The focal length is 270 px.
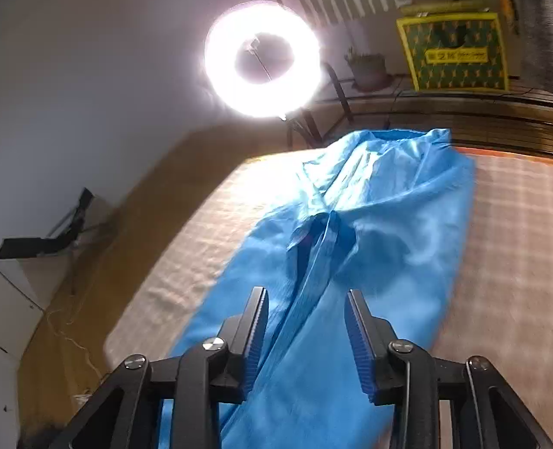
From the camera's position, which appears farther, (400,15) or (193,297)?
(400,15)

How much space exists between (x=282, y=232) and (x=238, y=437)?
28.6 cm

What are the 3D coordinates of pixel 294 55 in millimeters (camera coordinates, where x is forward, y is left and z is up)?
(560, -36, 415)

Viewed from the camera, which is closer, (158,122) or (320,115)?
(320,115)

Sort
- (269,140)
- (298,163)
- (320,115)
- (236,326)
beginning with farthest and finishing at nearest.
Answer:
(269,140) > (320,115) > (298,163) > (236,326)

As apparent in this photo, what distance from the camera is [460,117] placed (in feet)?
2.880

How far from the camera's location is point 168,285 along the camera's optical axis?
46.1 centimetres

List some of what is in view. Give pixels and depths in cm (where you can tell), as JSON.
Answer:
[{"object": "bright ring light", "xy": [263, 58]}, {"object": "beige checked cover", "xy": [538, 253]}, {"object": "yellow-green box", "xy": [455, 50], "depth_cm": 53.6}]

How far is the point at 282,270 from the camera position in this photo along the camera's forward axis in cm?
34.8

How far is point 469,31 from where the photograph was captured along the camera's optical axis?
463mm

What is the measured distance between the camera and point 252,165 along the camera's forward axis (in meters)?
0.638

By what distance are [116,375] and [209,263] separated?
38.7 cm

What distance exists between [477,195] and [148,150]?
2.661m

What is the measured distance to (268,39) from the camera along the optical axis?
536 mm

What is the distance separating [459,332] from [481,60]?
31.75 inches

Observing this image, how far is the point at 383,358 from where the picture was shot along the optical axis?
2.81 inches

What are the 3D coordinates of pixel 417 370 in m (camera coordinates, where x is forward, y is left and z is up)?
(0.061, -0.040, -0.043)

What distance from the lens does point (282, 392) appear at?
0.223 metres
